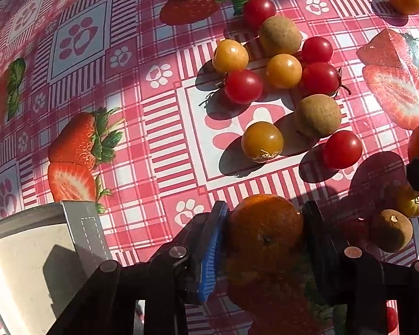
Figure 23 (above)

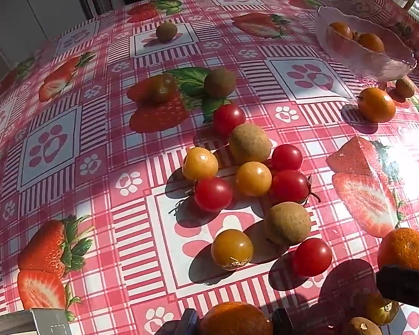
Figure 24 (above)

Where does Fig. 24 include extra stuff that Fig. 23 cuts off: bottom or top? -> top
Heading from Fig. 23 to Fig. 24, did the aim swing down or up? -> up
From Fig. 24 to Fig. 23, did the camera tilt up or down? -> down
